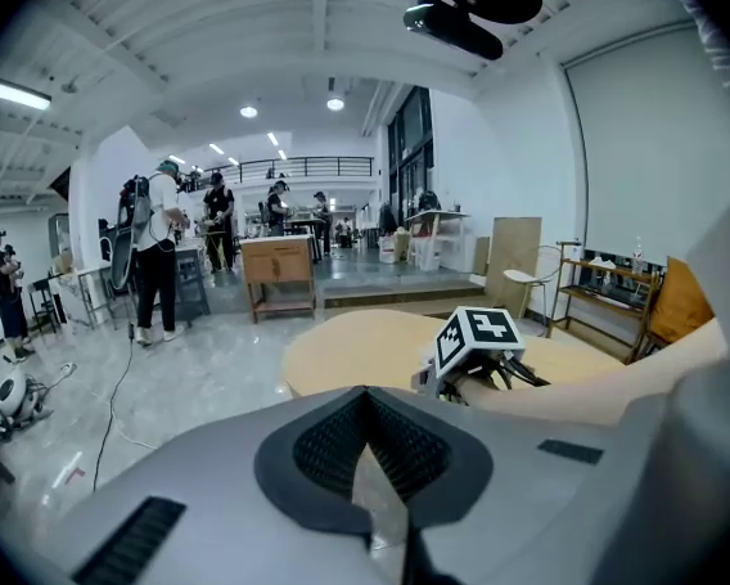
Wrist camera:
The picture puts the spot at (427, 331) at a depth of 0.6 m.
A straight line from the spot at (427, 331) to the spot at (314, 153) would be 6.8 m long.
The camera is separated from the spot at (314, 153) by 5.3 m.
The straight-line distance between the spot at (369, 183) and the spot at (491, 221) is 4.8 m.
The spot at (508, 148) is at a depth of 1.5 m.
From where the picture was taken, the spot at (426, 313) is about 1.6 m away.
